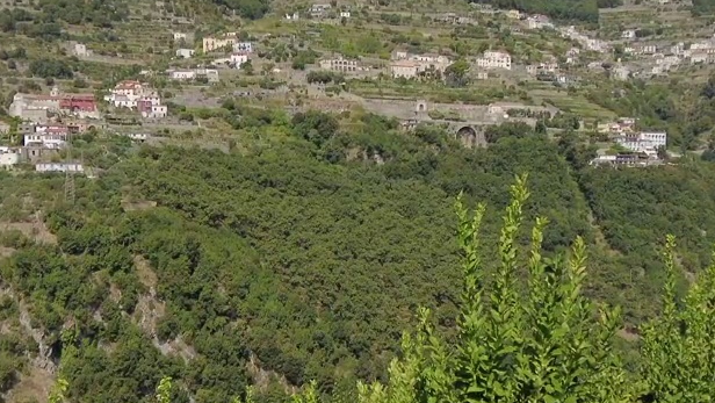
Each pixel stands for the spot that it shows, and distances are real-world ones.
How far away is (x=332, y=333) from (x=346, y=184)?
47.5ft

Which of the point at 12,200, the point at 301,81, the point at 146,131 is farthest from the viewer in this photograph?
the point at 301,81

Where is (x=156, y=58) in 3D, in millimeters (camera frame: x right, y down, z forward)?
(-18606, -13069, 77402)

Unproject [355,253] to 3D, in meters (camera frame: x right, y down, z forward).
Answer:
(-0.12, 2.69, 42.60)

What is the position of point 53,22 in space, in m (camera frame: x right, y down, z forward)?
(-28.64, -16.76, 79.00)

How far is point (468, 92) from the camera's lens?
72.0 m

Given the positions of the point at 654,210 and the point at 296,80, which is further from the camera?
the point at 296,80

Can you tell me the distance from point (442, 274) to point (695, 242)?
17222mm

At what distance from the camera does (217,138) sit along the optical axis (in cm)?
5328

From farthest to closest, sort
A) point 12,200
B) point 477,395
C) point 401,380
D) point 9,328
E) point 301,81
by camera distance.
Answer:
point 301,81
point 12,200
point 9,328
point 401,380
point 477,395

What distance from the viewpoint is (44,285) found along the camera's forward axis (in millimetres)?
34446

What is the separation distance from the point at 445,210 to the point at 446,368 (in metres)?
45.0

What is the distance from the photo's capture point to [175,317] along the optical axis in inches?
1400

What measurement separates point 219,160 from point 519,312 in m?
44.8

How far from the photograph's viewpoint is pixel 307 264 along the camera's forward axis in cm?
4091

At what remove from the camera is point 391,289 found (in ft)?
132

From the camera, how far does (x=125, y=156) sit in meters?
47.2

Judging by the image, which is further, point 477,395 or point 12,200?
point 12,200

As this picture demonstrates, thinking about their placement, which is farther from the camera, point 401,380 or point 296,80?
point 296,80

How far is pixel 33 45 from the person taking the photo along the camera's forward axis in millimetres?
72157

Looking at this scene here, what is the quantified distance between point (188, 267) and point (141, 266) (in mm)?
2097

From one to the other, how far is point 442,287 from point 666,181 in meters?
22.1

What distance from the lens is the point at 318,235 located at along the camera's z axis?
43491 millimetres
